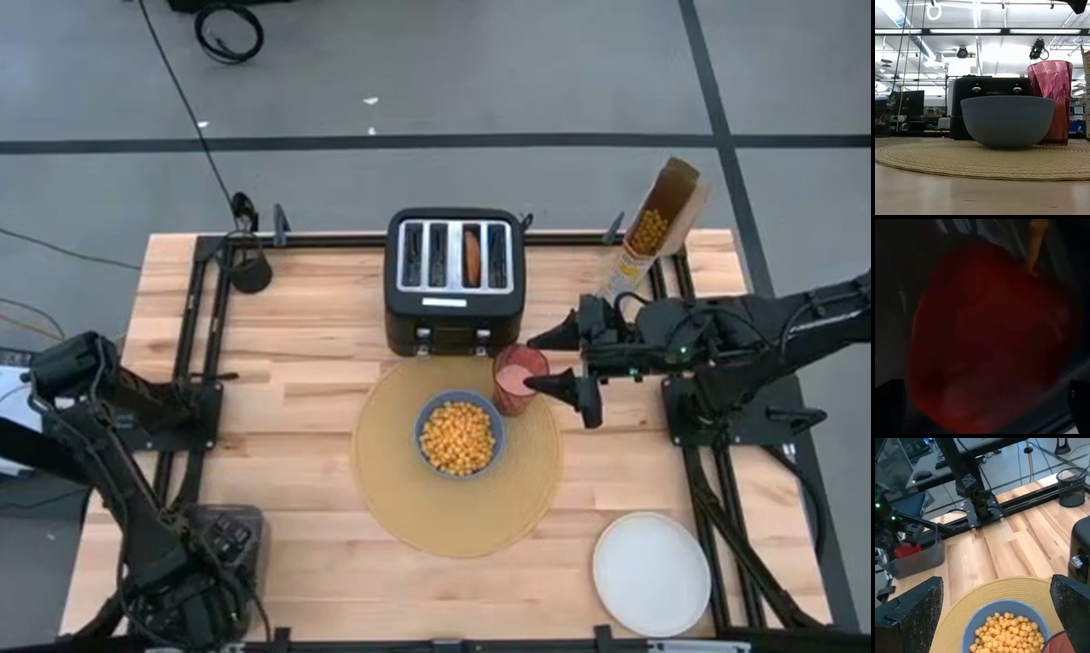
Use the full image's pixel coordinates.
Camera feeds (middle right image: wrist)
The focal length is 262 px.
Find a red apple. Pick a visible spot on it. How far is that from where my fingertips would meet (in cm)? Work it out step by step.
Where the fingertips would meet: at (993, 393), depth ≈ 11.0 cm
Red apple: at (992, 338), depth ≈ 9.6 cm
Ahead = object depth - fingertip depth = 9.6 - 11.0 = -1.4 cm
Right of the fingertips ≈ -0.2 cm
Down from the fingertips ≈ -2.2 cm
Straight-line distance = √(ahead² + right² + down²) = √((-1.4)² + (-0.2)² + (-2.2)²) = 2.6 cm
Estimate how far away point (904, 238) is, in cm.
13.5
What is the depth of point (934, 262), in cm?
14.4
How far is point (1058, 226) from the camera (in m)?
0.15
